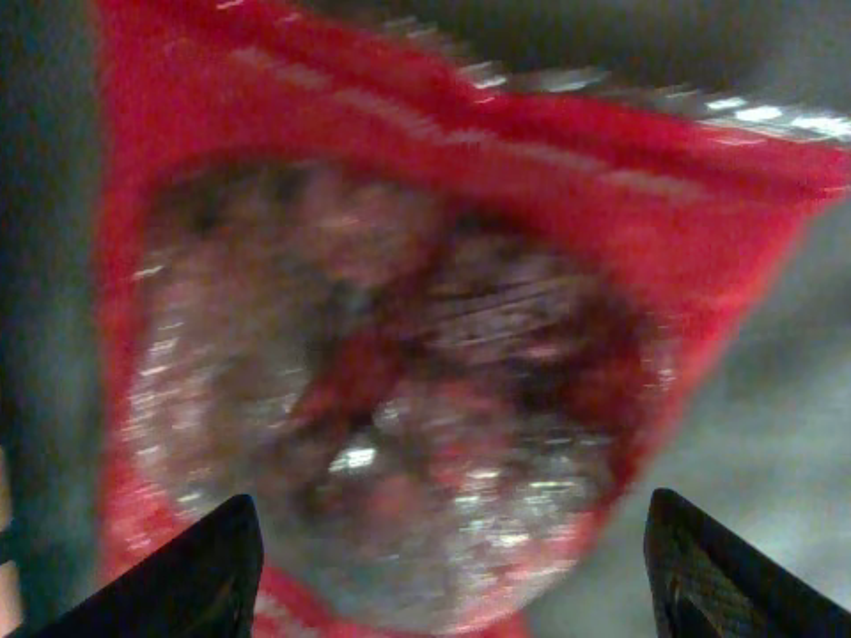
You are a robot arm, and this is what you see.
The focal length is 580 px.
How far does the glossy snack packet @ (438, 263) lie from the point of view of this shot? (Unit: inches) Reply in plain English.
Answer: About 3.7 inches.
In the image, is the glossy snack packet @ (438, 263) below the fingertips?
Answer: No.
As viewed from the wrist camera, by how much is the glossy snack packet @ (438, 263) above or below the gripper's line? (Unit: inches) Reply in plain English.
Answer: About 1.5 inches up.
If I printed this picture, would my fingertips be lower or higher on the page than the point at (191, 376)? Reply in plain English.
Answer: The fingertips are lower in the picture.
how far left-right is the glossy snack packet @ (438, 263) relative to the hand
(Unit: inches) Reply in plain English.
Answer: Should be 0.1 inches to the left.
